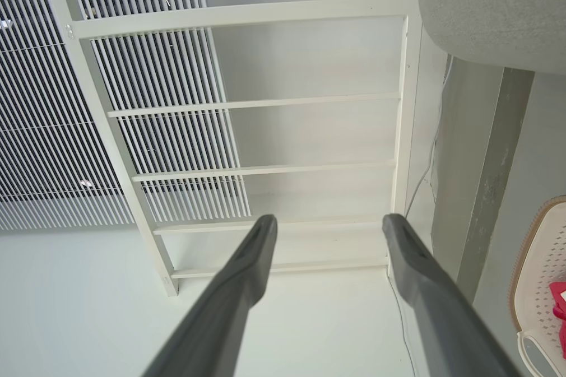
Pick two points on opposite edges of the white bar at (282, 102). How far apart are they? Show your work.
Actual span ≈ 81.9 cm
Opposite edges: (108, 113), (399, 95)
Span in the image = sqrt((399 - 108)^2 + (113 - 95)^2) = 292 px
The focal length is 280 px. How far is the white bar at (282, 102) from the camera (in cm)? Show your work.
Distance = focal length * actual span / span in the image = 280 * 81.9 / 292 = 78.5 cm
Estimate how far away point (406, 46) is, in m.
0.692
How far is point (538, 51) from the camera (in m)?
0.207
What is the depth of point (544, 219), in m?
0.433
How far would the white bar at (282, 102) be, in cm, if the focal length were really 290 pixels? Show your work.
Distance = focal length * actual span / span in the image = 290 * 81.9 / 292 = 81.3 cm
